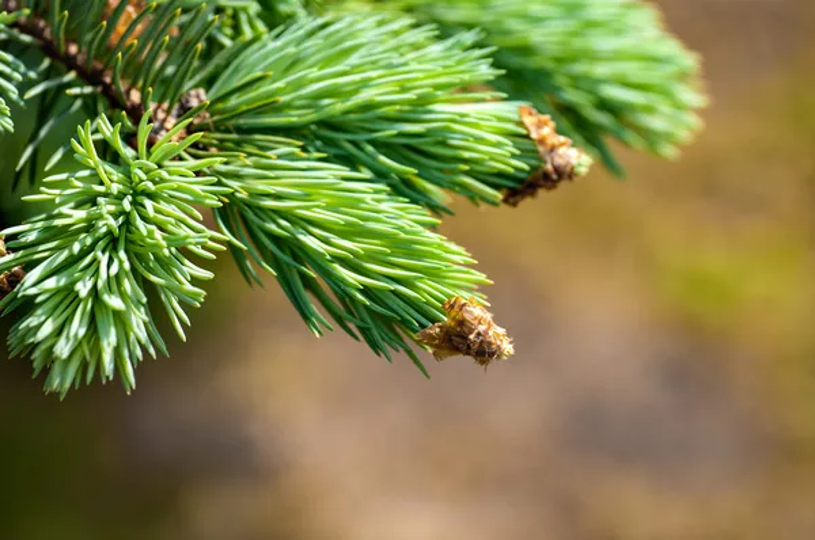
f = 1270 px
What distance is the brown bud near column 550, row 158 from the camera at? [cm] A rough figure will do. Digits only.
21

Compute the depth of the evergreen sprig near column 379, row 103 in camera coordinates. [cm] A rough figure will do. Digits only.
20

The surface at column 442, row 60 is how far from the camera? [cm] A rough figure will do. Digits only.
21

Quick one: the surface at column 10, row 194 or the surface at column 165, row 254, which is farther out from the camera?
surface at column 10, row 194

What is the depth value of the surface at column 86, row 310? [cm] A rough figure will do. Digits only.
17

